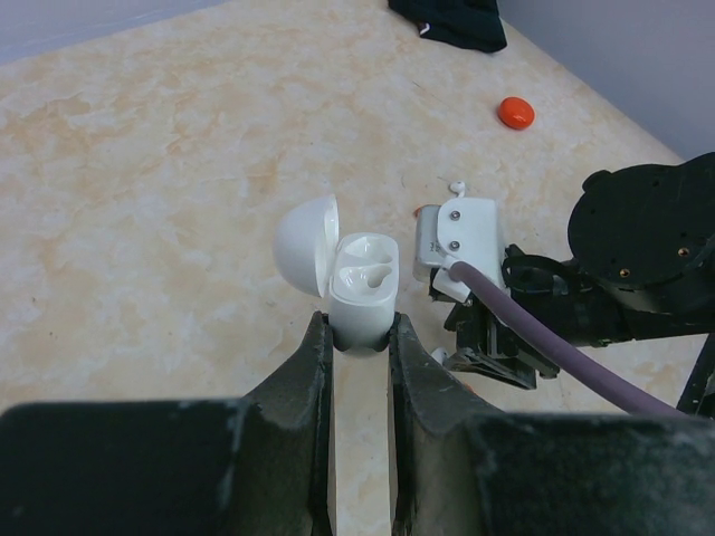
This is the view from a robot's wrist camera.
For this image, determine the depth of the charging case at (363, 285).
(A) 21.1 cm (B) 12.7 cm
B
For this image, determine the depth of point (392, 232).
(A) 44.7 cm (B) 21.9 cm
A
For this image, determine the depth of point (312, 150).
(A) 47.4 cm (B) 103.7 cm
A
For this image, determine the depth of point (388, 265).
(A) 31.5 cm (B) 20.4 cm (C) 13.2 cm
C
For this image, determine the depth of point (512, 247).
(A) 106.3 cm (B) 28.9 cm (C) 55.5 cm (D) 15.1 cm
B
